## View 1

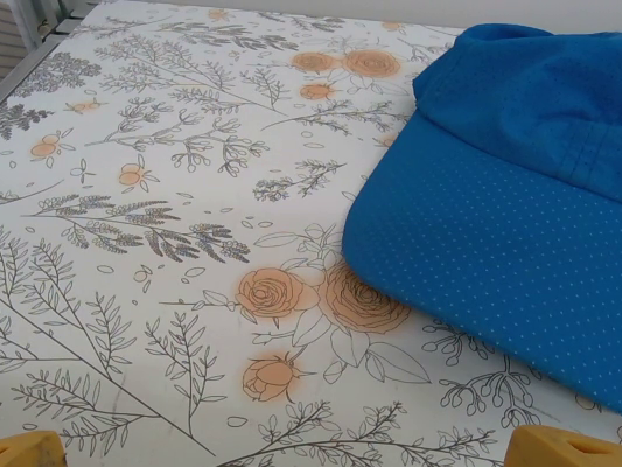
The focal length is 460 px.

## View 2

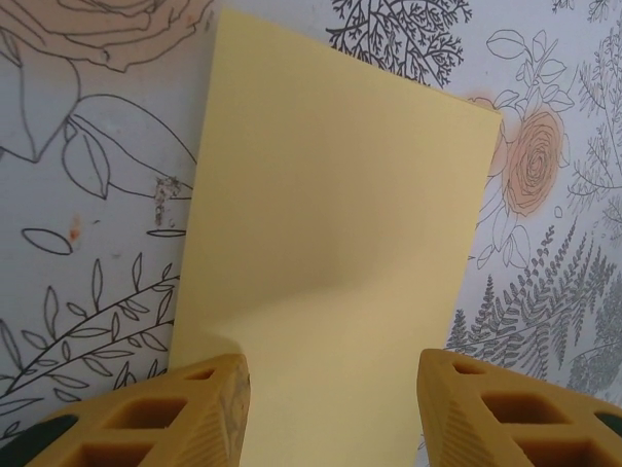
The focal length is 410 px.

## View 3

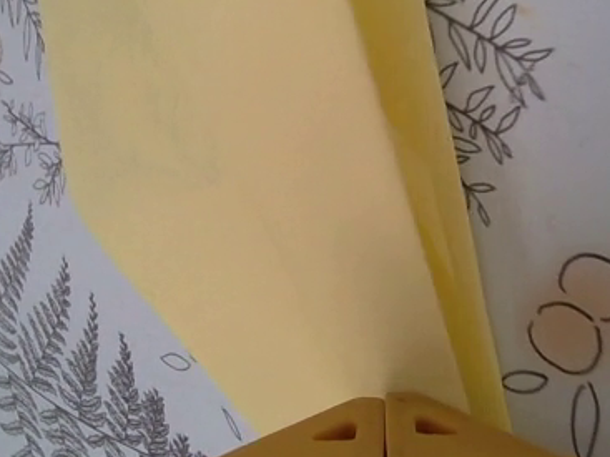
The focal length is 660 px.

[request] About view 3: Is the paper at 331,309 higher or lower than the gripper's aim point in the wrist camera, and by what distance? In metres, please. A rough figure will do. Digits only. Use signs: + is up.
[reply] +0.01
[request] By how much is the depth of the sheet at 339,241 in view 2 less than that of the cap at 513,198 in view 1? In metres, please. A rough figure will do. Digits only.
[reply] 0.08
